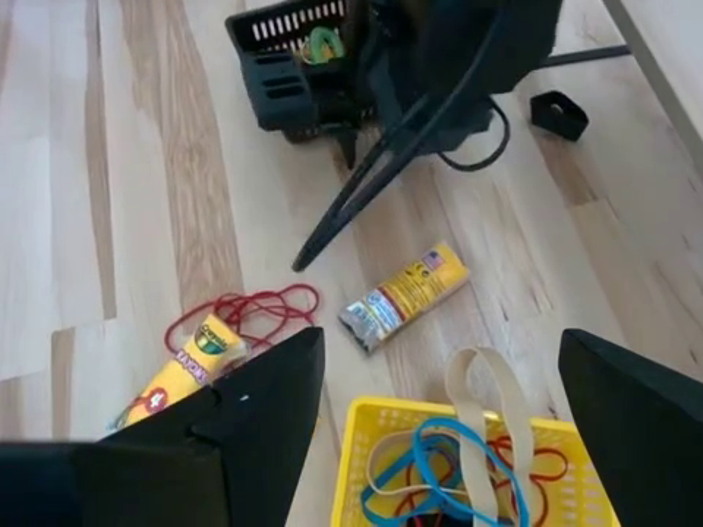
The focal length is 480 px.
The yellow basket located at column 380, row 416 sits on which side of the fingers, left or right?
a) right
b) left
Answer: b) left
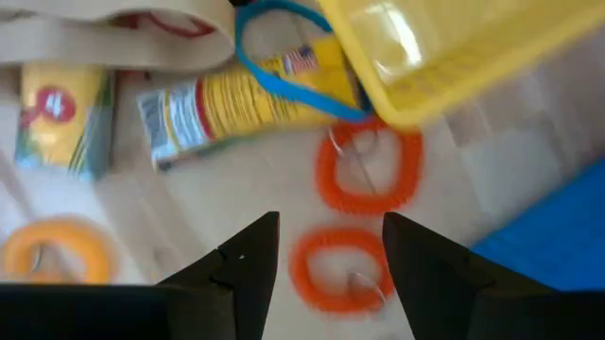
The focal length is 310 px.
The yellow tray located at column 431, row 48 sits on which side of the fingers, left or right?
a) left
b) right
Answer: b) right
